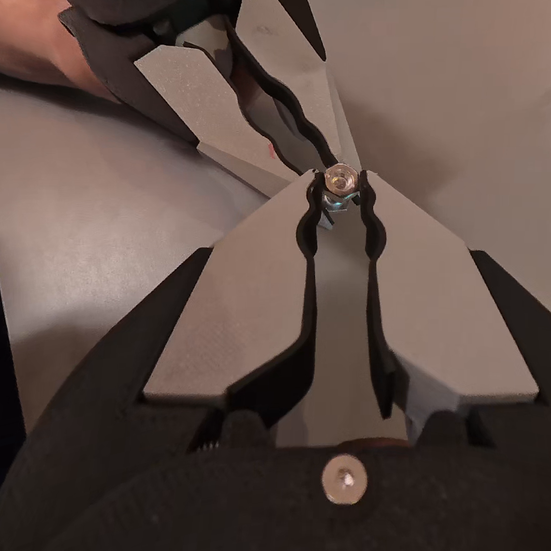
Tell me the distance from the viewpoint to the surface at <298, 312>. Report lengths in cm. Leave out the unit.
8
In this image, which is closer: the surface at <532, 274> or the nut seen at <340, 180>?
nut seen at <340, 180>
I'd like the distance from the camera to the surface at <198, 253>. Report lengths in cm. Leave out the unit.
10
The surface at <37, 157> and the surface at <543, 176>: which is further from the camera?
surface at <37, 157>
